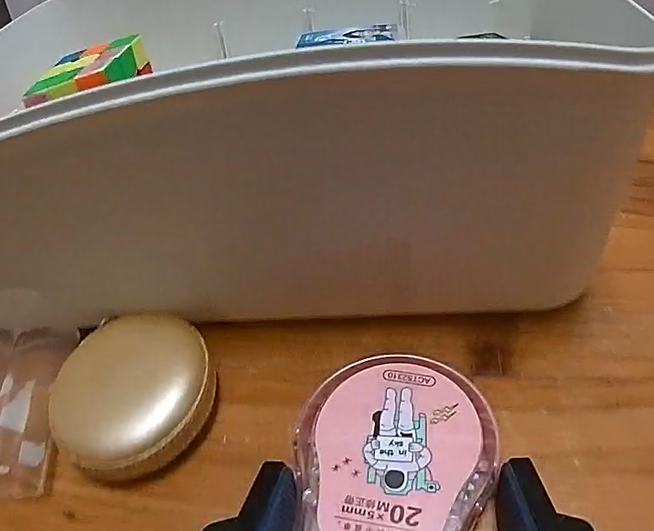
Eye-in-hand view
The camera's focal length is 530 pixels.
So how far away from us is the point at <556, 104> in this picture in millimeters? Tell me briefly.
Roughly 96 mm from the viewpoint.
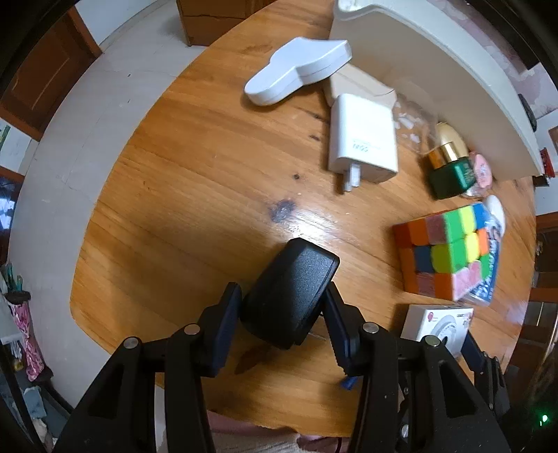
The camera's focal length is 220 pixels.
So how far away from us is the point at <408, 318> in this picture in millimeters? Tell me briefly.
Roughly 125 mm from the viewpoint.
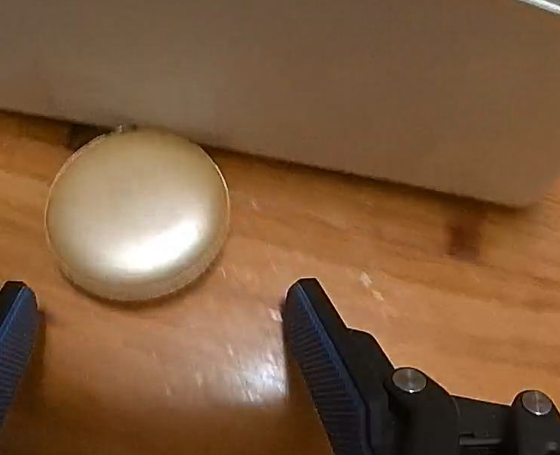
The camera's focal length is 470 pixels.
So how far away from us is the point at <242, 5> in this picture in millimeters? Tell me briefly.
Roughly 87 mm from the viewpoint.
